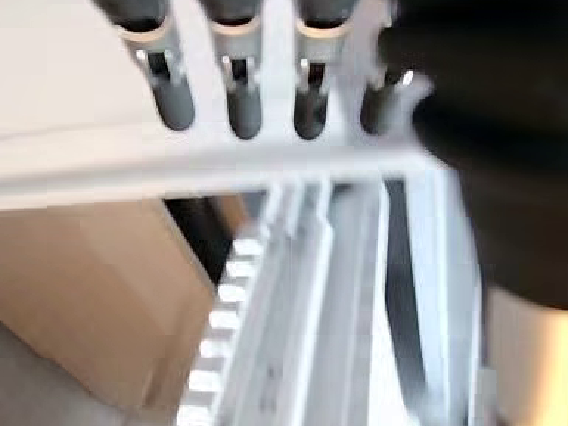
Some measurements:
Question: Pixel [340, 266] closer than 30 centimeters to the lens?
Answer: nope

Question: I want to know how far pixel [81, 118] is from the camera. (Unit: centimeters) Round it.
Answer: approx. 41 centimeters

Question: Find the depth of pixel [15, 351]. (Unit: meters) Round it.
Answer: approx. 0.91 meters

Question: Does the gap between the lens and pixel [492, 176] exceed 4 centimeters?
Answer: yep

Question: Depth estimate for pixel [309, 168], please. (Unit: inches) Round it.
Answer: approx. 15 inches

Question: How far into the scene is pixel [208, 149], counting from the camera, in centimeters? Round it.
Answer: approx. 40 centimeters

